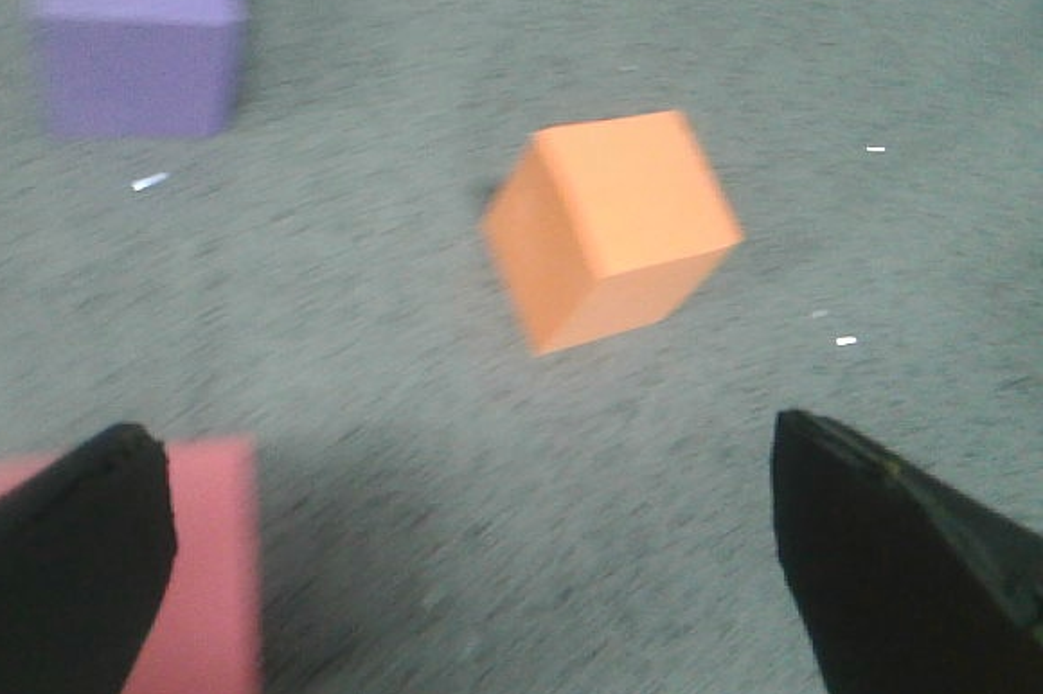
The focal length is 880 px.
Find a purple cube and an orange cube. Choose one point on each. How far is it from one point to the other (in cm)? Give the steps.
Purple cube: pixel (135, 31), depth: about 28.4 cm
Orange cube: pixel (612, 229), depth: about 29.2 cm
Difference in the image plane: about 16.6 cm
Depth difference = 29.2 - 28.4 = 0.8 cm
Straight-line distance = sqrt(difference in the image plane^2 + depth difference^2) = sqrt(16.6^2 + 0.8^2) = 16.6 cm
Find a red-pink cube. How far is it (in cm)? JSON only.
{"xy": [200, 588], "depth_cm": 20.2}
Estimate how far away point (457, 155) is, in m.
0.370
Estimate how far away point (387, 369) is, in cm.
31.1
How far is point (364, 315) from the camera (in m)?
0.319
